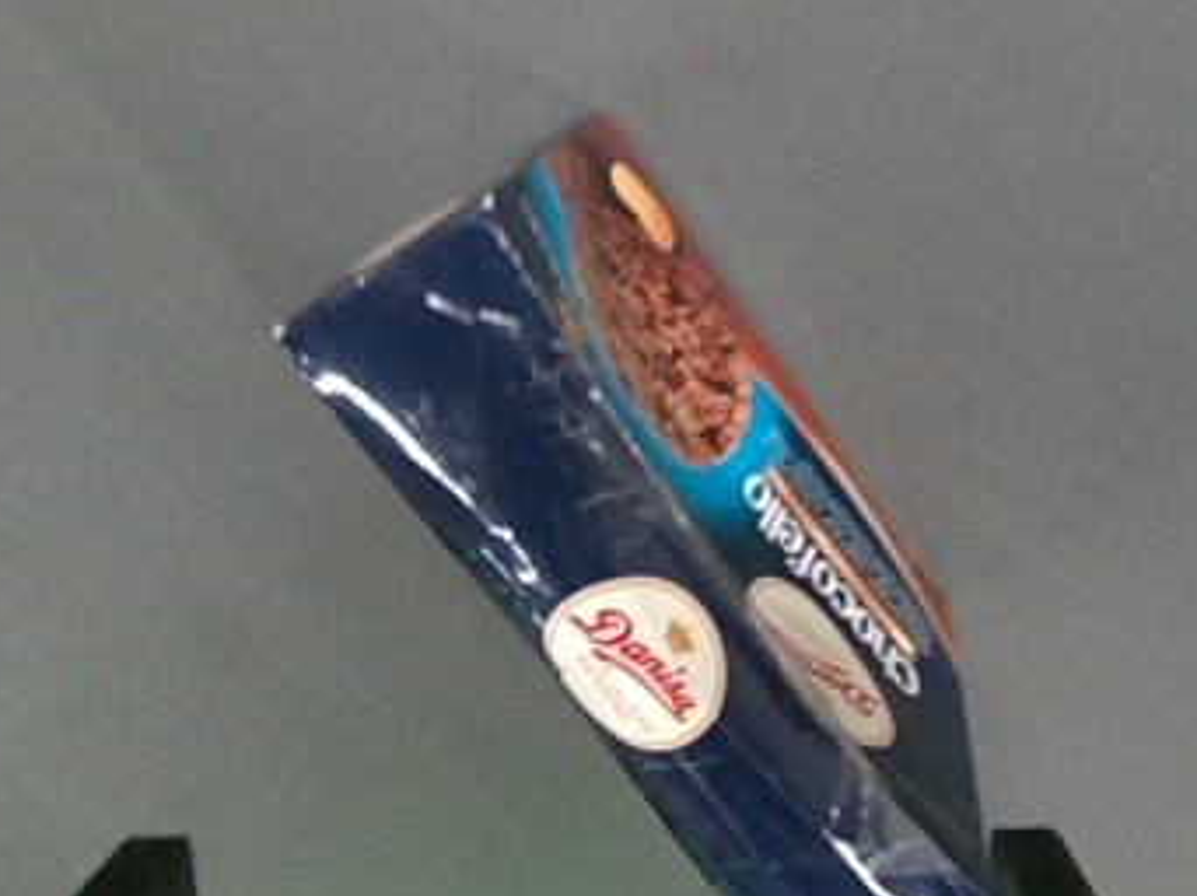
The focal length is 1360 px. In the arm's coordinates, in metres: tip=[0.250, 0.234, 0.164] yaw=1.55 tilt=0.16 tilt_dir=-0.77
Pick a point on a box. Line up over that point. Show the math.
Box: at (656, 558)
Going straight down, the gripper lands at: (618, 708)
Gap right in the picture ~ 0.006 m
Gap up in the picture ~ 0.021 m
Picture right, in the arm's axes = (cos(yaw), sin(yaw)) = (cos(1.55), sin(1.55)) = (0.021, 1.000)
Picture up, in the arm's axes = (-sin(yaw), cos(yaw)) = (-1.000, 0.021)
Move = gap right * picture right + gap up * picture up = 0.006 * (0.021, 1.000) + 0.021 * (-1.000, 0.021) = (-0.021, 0.006) m
New position = tip + move = (0.250, 0.234) + (-0.021, 0.006) = (0.229, 0.240) m
Length of the move = sqrt((-0.021)**2 + 0.006**2) = 0.022 m
Already lined up (within 0.02 m)? 0.022 >= 0.02, so no
